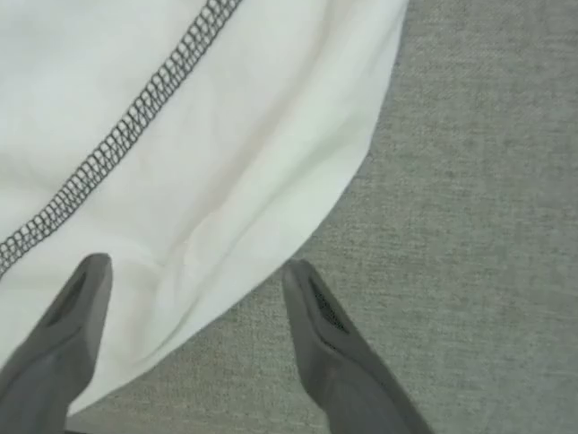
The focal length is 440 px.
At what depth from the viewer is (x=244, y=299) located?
0.128 meters

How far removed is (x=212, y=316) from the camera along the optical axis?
12.2 cm

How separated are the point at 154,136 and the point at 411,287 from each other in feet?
0.262

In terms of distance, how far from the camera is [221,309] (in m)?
0.122

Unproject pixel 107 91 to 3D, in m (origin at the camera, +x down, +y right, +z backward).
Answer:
(-0.035, -0.049, -0.115)

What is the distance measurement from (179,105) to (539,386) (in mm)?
118

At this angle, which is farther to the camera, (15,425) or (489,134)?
(489,134)

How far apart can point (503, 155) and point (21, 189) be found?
0.430 feet

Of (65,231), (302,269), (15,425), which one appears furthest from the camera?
(65,231)

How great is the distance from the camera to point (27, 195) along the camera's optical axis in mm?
117

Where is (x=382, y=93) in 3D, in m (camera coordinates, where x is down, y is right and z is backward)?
(-0.032, 0.024, -0.126)

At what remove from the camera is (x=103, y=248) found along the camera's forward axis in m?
0.121

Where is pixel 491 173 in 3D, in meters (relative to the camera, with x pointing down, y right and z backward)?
(-0.011, 0.050, -0.128)

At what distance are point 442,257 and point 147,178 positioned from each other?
0.081 metres

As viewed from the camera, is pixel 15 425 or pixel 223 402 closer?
pixel 15 425

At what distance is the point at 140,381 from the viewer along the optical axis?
0.128 meters

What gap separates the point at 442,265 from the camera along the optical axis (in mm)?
128

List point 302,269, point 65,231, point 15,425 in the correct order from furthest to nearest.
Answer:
1. point 65,231
2. point 302,269
3. point 15,425

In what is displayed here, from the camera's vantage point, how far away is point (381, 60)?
122 millimetres

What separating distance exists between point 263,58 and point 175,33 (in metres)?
0.025

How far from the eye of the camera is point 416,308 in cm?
12.8

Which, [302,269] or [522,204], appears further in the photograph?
[522,204]

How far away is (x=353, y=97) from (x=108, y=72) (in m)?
0.065
